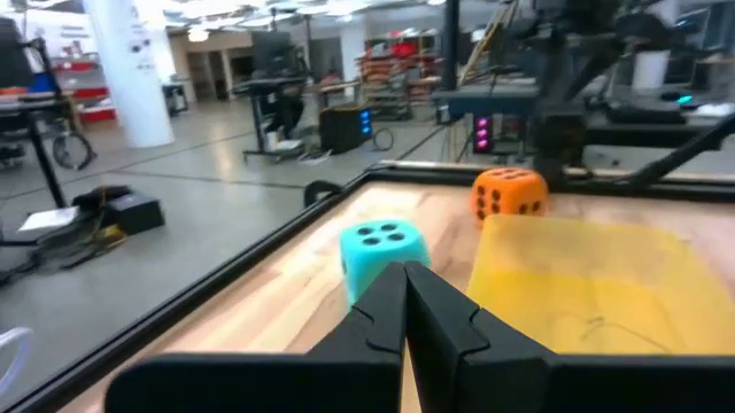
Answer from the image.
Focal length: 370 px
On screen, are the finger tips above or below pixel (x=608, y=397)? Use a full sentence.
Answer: The finger tips appear above pixel (x=608, y=397) in the photo.
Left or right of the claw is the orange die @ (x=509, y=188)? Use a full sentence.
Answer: Relative to the gripper, the orange die @ (x=509, y=188) is on the right.
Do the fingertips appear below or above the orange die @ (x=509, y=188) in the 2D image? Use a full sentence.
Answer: In the 2D image, the fingertips are below the orange die @ (x=509, y=188).
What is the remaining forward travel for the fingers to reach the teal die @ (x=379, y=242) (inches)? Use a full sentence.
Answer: Along where the gripper points, the separation between its tips and the teal die @ (x=379, y=242) is 9.2 inches.
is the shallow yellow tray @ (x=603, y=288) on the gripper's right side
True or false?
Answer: True.
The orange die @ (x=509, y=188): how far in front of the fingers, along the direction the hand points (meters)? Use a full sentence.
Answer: The along-axis distance from the fingertips to the orange die @ (x=509, y=188) works out to 0.397 meters.
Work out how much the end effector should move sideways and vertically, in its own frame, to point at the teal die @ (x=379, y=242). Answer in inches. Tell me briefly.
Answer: The gripper should go 0.1 inches left and 3.9 inches down.
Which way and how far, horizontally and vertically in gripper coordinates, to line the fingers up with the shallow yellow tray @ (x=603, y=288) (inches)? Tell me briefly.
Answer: Shift 9.5 inches right and 6.4 inches down.
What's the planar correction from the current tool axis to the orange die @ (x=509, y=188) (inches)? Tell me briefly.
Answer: Shift 7.1 inches right and 3.6 inches down.
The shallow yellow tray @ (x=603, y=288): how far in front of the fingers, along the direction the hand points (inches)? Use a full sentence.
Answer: Ignoring sideways offset, the shallow yellow tray @ (x=603, y=288) is ahead of the fingertips along the approach axis by 10.0 inches.
